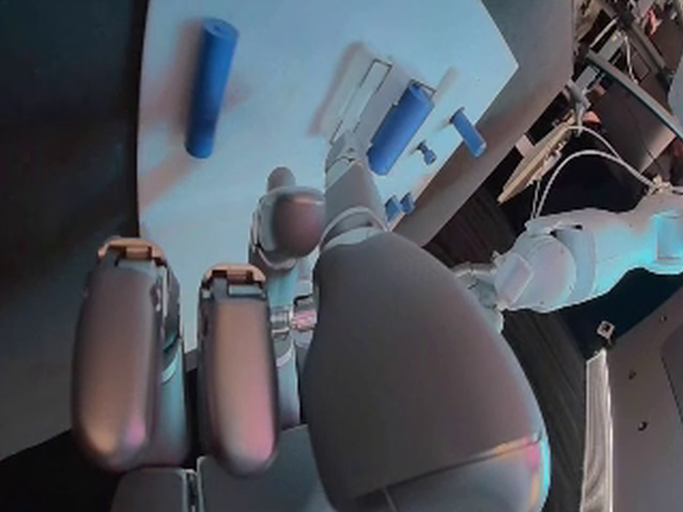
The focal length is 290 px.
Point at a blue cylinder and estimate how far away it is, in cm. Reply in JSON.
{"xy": [217, 37], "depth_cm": 8.7}
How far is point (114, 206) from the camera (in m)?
0.124
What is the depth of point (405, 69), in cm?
16.5
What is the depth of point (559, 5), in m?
0.243
